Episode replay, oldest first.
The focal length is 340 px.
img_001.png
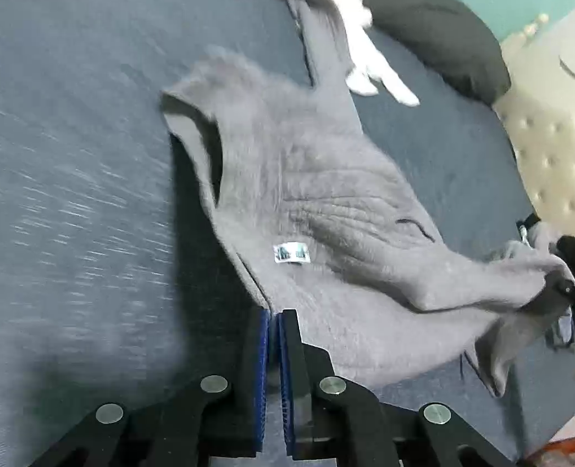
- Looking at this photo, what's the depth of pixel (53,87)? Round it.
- 17 cm
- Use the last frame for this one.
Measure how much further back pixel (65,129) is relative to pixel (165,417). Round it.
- 10 cm
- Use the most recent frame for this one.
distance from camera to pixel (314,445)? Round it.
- 7 cm
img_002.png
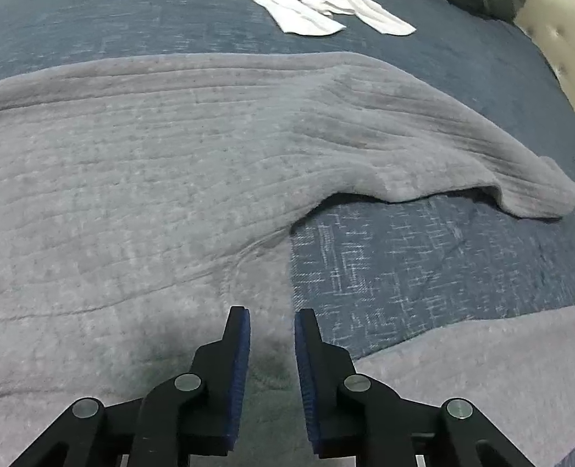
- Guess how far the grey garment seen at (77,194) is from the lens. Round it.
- 18 cm
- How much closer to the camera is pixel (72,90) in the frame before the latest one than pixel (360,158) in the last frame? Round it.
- 9 cm
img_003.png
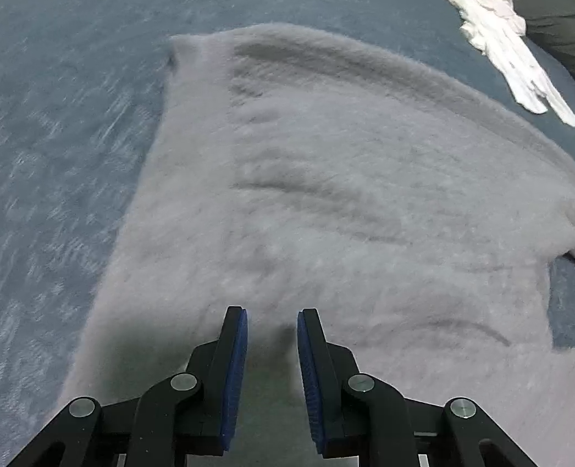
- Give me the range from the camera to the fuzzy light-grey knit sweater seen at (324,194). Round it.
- 18 cm
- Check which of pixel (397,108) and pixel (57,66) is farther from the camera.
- Pixel (397,108)
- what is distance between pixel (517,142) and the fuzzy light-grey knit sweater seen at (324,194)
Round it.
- 26 cm
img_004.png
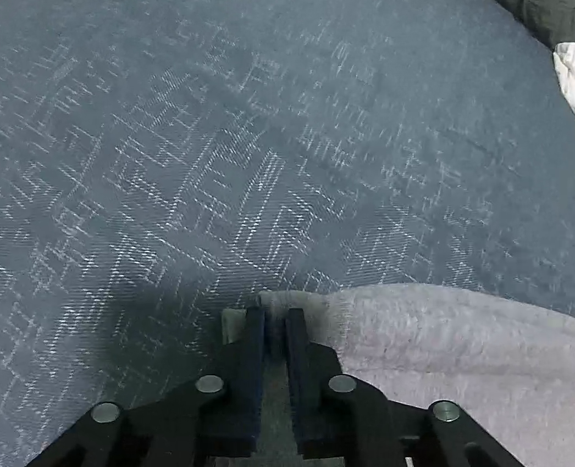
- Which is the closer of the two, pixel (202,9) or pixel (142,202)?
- Pixel (142,202)
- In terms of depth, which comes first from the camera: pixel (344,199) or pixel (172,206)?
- Pixel (172,206)
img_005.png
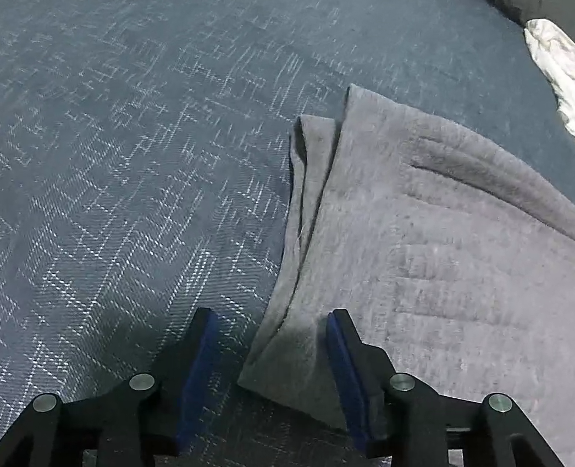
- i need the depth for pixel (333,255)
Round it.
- 14 cm
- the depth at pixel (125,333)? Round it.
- 11 cm
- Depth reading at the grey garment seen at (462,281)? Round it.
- 15 cm
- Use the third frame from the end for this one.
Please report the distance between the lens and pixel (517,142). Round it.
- 29 cm
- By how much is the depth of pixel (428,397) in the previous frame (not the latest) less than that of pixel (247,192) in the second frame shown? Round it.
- 7 cm
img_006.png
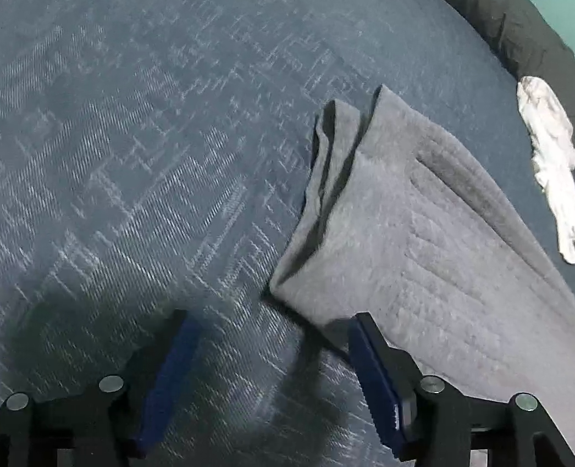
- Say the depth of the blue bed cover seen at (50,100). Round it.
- 12 cm
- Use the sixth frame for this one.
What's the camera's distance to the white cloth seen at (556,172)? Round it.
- 50 cm
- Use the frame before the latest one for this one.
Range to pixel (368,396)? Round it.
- 7 cm
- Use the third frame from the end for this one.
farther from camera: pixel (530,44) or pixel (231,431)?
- Pixel (530,44)
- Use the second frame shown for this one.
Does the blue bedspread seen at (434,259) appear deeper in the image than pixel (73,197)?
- Yes
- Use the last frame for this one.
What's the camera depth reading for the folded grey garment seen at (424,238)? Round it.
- 17 cm
